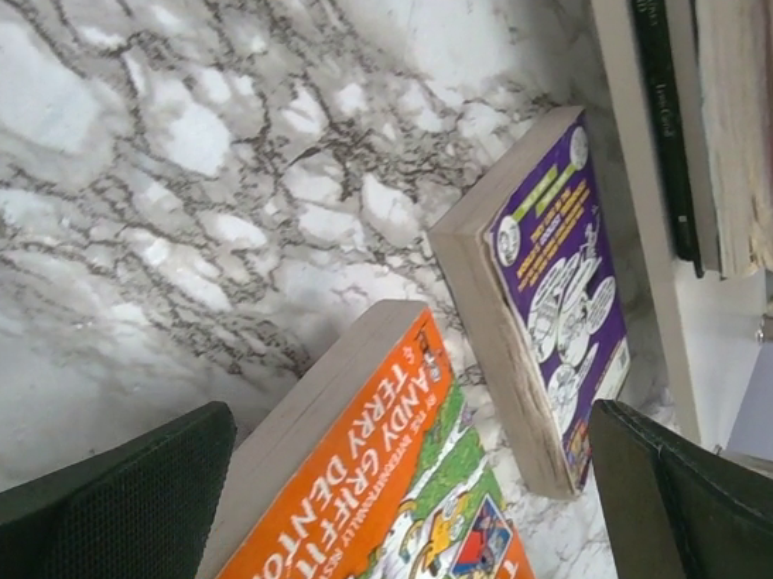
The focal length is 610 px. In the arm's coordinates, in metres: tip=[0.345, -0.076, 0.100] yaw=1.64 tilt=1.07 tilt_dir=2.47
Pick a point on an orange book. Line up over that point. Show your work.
Orange book: at (378, 575)
Where the gripper would land: (207, 364)
Error right in the picture ~ 0.027 m
Error up in the picture ~ -0.071 m
Picture right, in the arm's axes = (cos(yaw), sin(yaw)) = (cos(1.64), sin(1.64)) = (-0.069, 0.998)
Picture up, in the arm's axes = (-sin(yaw), cos(yaw)) = (-0.998, -0.069)
Move = error right * picture right + error up * picture up = 0.027 * (-0.069, 0.998) + (-0.071) * (-0.998, -0.069) = (0.069, 0.032) m
Target = tip + move = (0.345, -0.076) + (0.069, 0.032) = (0.414, -0.044) m
Distance to move = sqrt(0.069**2 + 0.032**2) = 0.076 m
Lined up already (within 0.02 m)? 0.076 >= 0.02, so no
